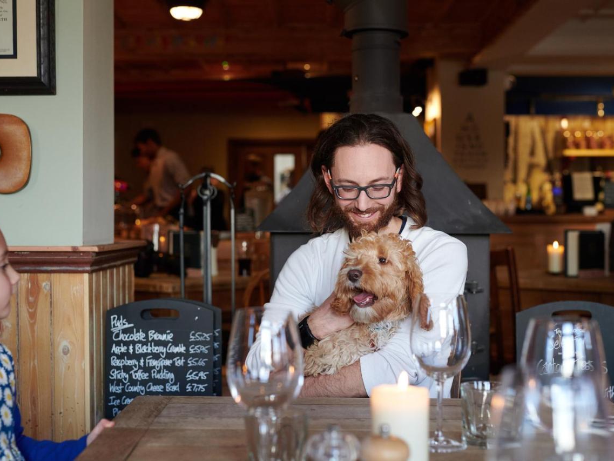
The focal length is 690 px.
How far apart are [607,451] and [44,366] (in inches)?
82.2

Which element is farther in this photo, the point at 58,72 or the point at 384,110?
the point at 384,110

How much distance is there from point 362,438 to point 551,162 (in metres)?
8.72

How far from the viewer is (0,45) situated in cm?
233

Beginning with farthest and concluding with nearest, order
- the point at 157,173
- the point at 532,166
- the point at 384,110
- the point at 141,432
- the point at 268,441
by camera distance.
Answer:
the point at 532,166 → the point at 157,173 → the point at 384,110 → the point at 141,432 → the point at 268,441

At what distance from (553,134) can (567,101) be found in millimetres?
455

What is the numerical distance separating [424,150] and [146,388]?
137 cm

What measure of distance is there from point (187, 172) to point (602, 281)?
4668 millimetres

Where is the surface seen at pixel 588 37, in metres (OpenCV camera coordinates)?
(3.01, -2.06, 7.41)

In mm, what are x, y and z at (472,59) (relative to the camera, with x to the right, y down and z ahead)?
(1816, -1870, 7586)

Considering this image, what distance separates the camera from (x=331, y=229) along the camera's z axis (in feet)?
7.07

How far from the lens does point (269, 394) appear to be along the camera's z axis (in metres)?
1.01

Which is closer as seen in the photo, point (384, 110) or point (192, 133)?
point (384, 110)

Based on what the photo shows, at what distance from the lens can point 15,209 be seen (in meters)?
2.39

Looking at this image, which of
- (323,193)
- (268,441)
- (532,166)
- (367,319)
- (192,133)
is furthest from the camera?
(192,133)

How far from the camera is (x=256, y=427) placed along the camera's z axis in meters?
1.01

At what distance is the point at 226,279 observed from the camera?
13.8 feet

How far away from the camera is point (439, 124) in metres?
7.76

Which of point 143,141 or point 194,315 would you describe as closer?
point 194,315

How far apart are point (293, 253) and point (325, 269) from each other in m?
0.11

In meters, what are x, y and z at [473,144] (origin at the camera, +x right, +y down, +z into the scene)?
(1.88, -0.97, 7.81)

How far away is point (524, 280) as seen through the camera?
163 inches

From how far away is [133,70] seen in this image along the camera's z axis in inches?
345
